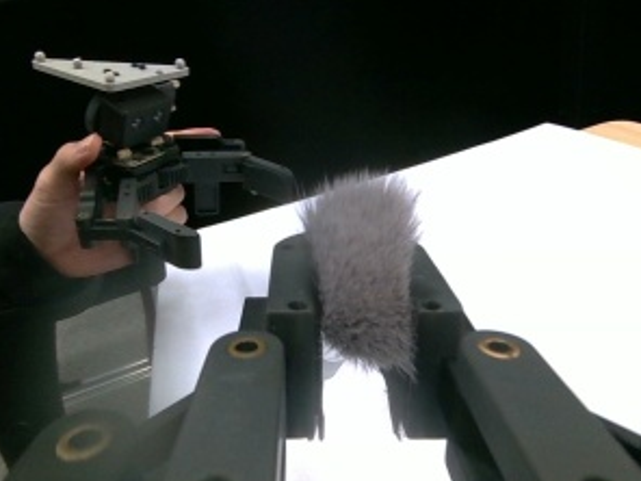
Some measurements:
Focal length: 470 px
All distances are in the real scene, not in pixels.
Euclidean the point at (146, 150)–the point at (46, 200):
0.07 m.
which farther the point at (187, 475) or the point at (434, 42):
The point at (434, 42).
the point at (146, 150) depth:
0.31 m.
